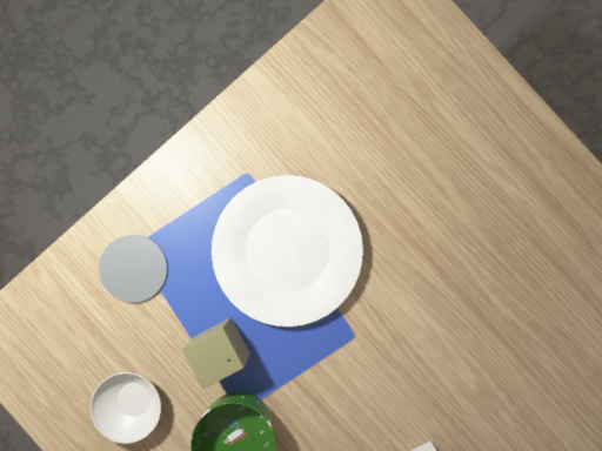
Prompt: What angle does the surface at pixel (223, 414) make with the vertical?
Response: 90 degrees

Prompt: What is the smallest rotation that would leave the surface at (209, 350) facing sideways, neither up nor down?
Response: 90 degrees

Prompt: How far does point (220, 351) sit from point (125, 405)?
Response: 195 mm

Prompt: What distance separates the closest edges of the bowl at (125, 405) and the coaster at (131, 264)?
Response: 99 mm

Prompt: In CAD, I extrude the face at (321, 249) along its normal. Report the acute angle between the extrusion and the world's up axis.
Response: 0 degrees

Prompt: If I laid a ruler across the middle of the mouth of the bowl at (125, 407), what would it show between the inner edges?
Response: 99 mm

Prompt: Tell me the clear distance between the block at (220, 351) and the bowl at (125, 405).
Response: 74 mm

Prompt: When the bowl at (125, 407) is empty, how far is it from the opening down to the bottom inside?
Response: 27 mm

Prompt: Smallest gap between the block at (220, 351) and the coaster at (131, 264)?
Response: 87 mm

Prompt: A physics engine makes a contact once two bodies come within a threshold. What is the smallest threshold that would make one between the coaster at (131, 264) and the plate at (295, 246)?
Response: 74 mm

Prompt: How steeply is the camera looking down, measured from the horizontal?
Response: 89 degrees

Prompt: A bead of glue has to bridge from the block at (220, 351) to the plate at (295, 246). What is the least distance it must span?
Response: 22 mm

